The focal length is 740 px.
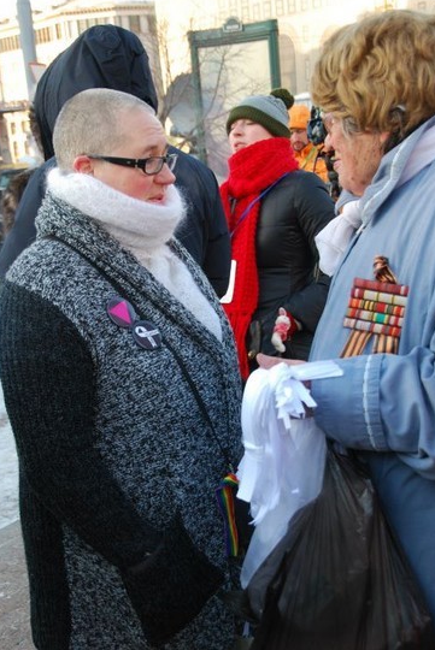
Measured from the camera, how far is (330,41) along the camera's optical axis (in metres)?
1.60

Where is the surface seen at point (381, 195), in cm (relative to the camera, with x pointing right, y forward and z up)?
(33, 149, 26)

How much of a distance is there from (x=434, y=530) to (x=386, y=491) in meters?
0.12

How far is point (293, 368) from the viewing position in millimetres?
1425

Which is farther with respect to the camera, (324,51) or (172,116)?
(172,116)

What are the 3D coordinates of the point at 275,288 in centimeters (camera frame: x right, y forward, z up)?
(28, 358, 18)

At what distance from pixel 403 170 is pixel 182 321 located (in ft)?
1.95

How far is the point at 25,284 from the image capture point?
157cm

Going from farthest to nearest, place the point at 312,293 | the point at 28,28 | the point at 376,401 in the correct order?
the point at 28,28
the point at 312,293
the point at 376,401

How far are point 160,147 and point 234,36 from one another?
7.76 meters

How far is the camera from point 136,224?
1.70m

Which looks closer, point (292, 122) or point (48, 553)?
point (48, 553)

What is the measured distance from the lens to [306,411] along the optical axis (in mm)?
1420

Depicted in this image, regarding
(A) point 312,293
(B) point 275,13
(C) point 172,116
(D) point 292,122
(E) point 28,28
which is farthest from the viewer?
(B) point 275,13

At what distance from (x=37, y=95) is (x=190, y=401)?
5.68 feet

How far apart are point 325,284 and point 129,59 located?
133 centimetres

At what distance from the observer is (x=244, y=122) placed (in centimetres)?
376

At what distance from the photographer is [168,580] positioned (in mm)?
1539

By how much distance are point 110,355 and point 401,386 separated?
0.61m

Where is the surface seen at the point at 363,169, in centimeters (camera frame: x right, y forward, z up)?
(31, 159, 33)

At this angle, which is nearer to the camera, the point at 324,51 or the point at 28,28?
the point at 324,51

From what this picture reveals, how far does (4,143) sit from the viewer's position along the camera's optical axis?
70690 millimetres

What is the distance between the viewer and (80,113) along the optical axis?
1.72m
